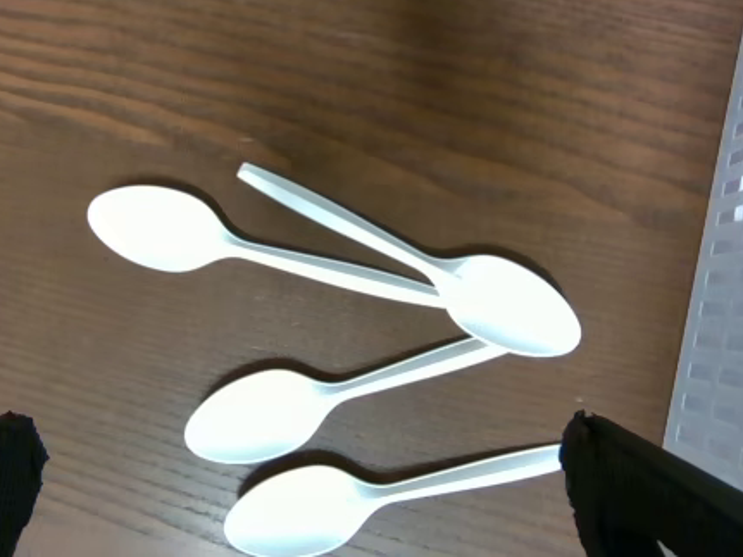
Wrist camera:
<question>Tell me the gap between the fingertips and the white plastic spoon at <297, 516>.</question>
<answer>17.4 centimetres.</answer>
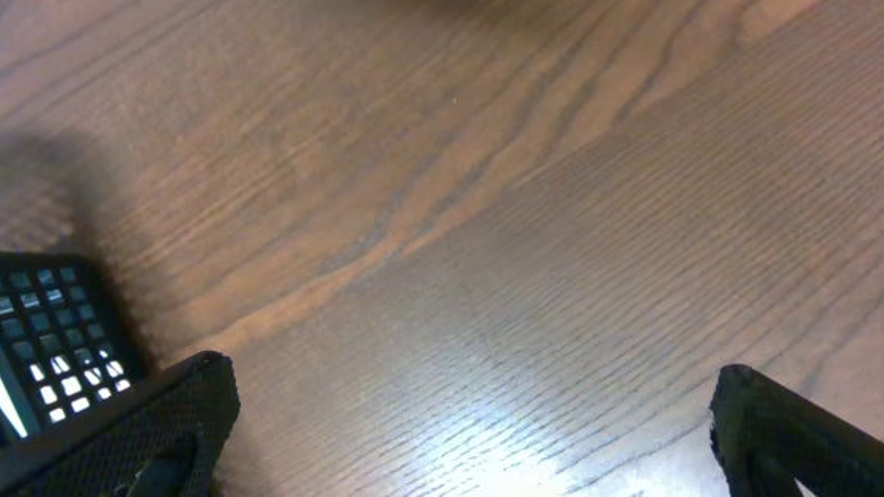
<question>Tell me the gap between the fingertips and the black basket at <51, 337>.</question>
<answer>27.2 centimetres.</answer>
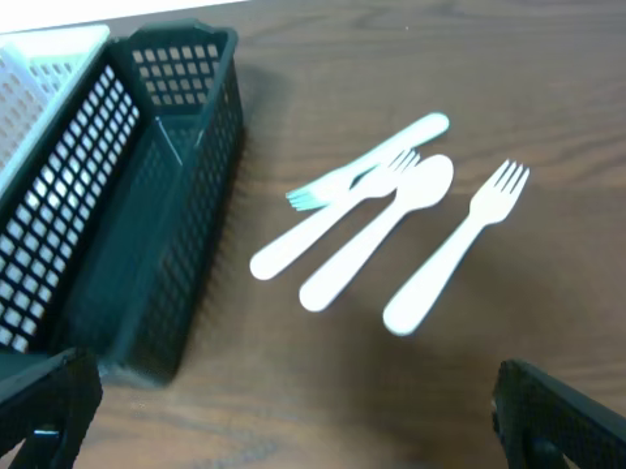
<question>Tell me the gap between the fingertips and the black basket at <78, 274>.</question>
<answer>29.2 centimetres.</answer>
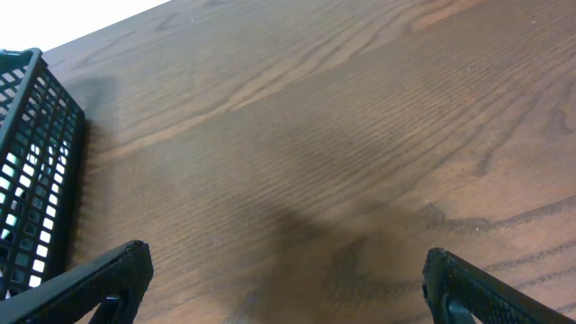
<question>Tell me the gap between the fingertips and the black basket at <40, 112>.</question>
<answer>30.4 centimetres.</answer>
